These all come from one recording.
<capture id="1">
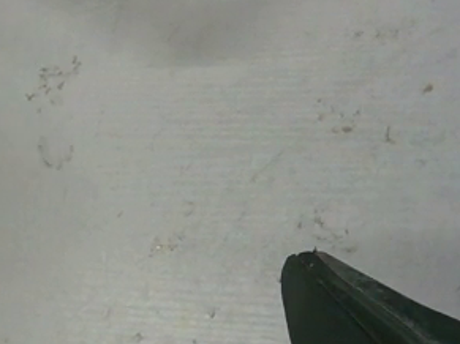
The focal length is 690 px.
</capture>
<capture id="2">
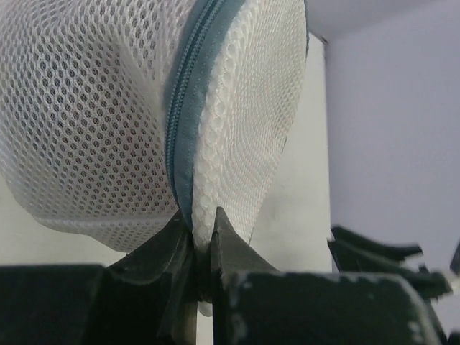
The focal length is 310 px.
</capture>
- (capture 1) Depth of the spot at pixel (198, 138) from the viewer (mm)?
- 361 millimetres.
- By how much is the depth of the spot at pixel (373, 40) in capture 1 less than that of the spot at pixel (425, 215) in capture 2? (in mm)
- 376 millimetres.
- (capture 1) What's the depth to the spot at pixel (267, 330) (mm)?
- 318 millimetres.
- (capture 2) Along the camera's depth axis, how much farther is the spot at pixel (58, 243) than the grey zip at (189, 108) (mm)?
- 244 millimetres.
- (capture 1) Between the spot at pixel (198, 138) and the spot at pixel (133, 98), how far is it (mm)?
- 47 millimetres.
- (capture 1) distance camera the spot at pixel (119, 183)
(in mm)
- 361 millimetres.
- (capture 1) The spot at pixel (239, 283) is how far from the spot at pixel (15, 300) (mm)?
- 119 millimetres.
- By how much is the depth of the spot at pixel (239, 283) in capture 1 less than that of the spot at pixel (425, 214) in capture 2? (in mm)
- 407 millimetres.
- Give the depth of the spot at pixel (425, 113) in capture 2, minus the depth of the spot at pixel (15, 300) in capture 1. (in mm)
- 410 millimetres.
